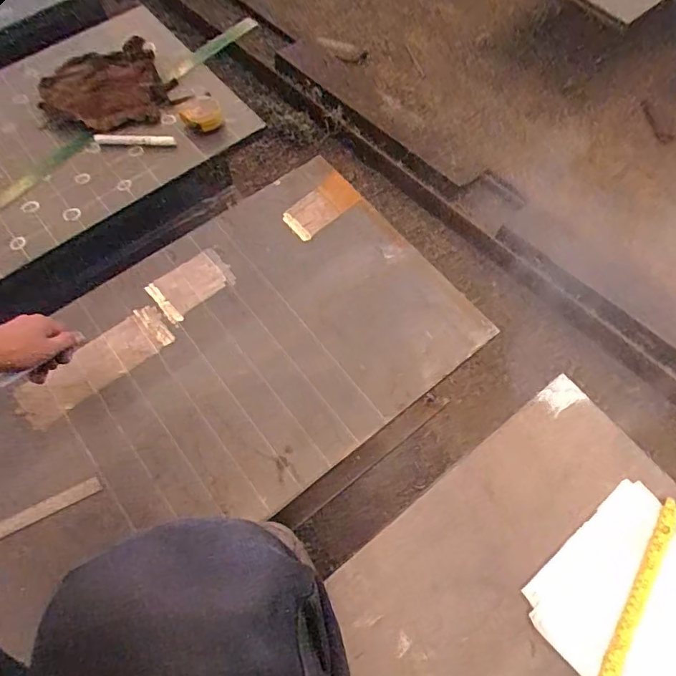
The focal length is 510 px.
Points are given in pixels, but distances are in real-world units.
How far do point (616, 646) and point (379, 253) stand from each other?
1.996 ft

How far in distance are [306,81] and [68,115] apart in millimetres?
1098

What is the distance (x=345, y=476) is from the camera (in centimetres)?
101.1

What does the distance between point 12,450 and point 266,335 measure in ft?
1.250

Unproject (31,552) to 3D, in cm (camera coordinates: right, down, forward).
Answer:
(-39.1, 27.3, 64.8)

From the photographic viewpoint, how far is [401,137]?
1.956m

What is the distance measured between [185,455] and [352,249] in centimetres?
41.2

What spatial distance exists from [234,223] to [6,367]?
1.295ft

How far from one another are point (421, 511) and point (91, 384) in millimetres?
492

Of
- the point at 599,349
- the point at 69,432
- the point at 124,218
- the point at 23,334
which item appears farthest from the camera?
the point at 599,349

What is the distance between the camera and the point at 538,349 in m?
1.606

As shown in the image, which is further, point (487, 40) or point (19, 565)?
point (487, 40)

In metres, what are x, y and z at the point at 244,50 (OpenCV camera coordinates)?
(-0.297, -0.913, 1.615)

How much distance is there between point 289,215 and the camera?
832mm

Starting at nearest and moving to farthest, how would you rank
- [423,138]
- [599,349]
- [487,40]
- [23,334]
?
[23,334], [599,349], [423,138], [487,40]

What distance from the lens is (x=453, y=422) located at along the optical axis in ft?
4.857

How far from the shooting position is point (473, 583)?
62.0 centimetres

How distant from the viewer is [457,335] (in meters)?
0.773

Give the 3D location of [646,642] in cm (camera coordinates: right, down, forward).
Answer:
(36.0, 35.5, 59.2)

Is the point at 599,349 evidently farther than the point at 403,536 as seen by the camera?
Yes

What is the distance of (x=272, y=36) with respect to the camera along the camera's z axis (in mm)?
1761

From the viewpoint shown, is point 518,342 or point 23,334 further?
point 518,342

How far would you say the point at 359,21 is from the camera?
2.114 meters
